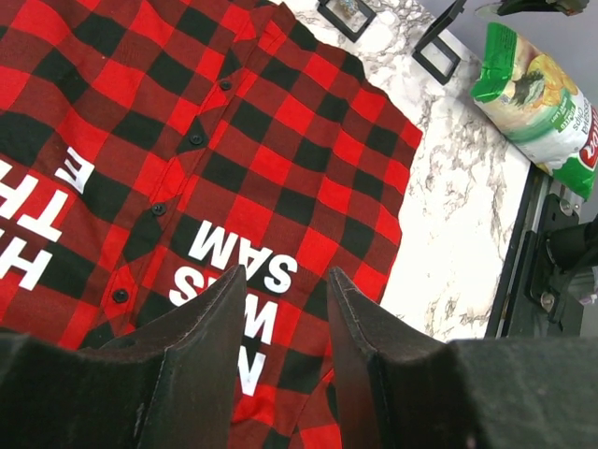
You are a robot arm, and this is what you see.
camera range to pixel (107, 355):
6.0 cm.
camera proximity pixel (224, 185) vs pixel (462, 123):
Pixel (224, 185).
pixel (249, 175) range from camera:
37.3 cm.
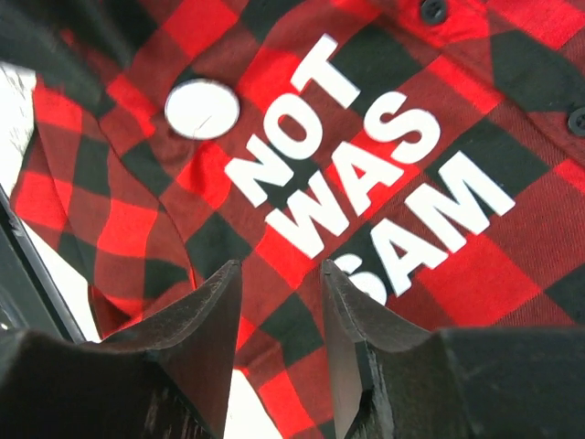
camera range to pixel (207, 42):
20.7 cm.
camera proximity pixel (351, 357) vs pixel (116, 219):
Pixel (351, 357).
pixel (182, 187) range from camera:
23.3 cm.
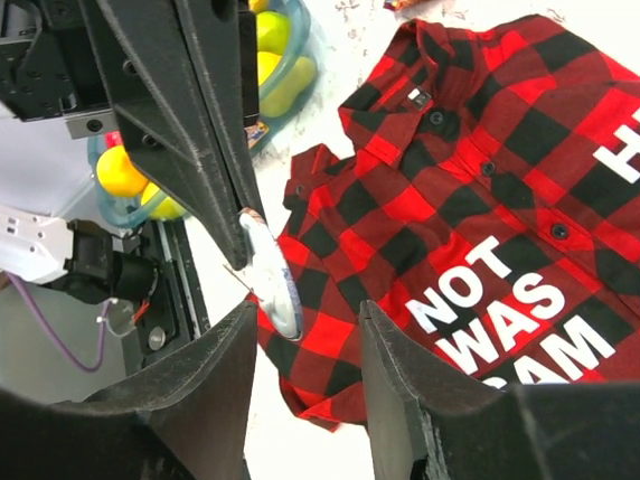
camera range to pixel (638, 253):
31.0 cm.
camera proximity pixel (122, 83) vs pixel (410, 282):
Pixel (122, 83).
pixel (212, 83) range from camera:
13.8 cm.
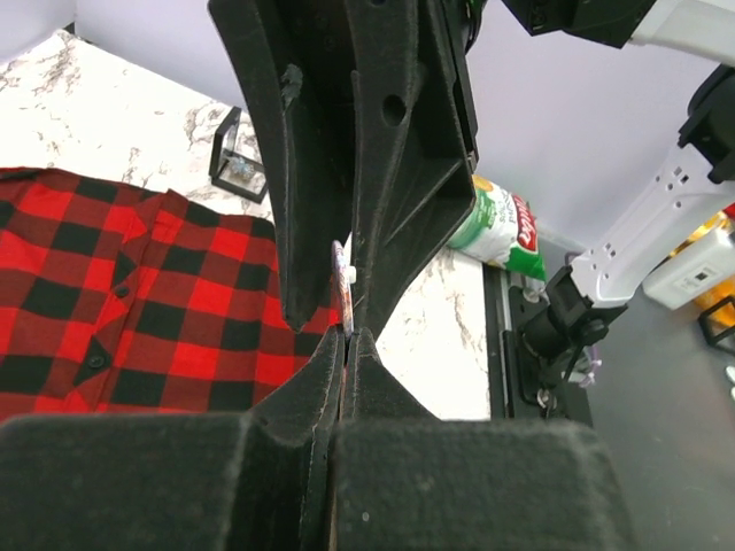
camera range to pixel (658, 149):
72.9 cm.
camera proximity pixel (713, 426) vs pixel (229, 251):
Pixel (229, 251).
pixel (53, 371) range from camera:
36.9 cm.
